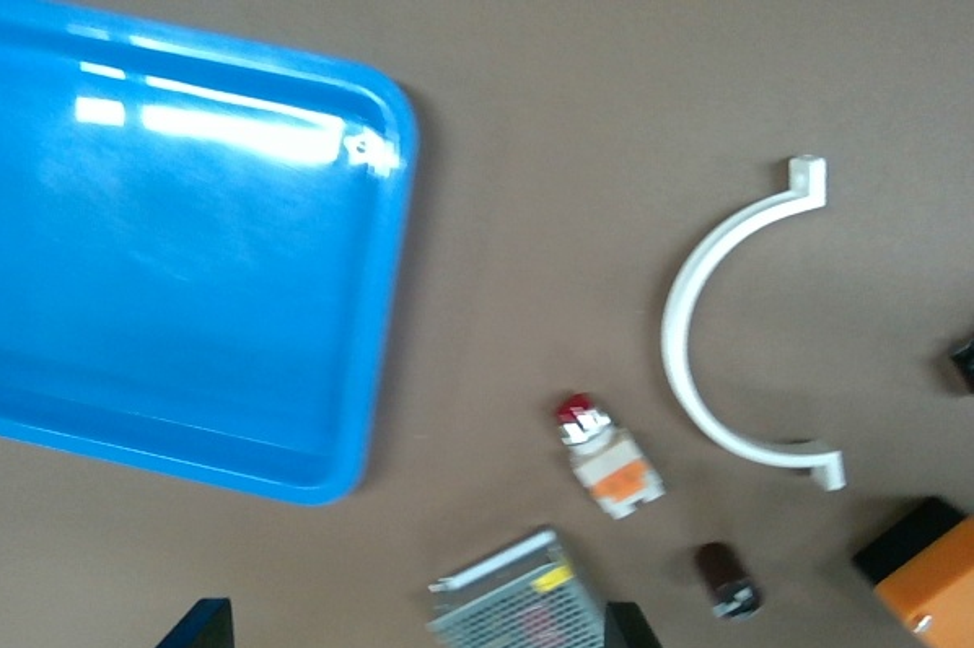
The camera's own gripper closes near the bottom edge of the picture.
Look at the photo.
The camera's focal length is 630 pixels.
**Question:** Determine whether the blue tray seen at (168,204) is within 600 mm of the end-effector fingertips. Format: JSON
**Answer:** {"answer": true}

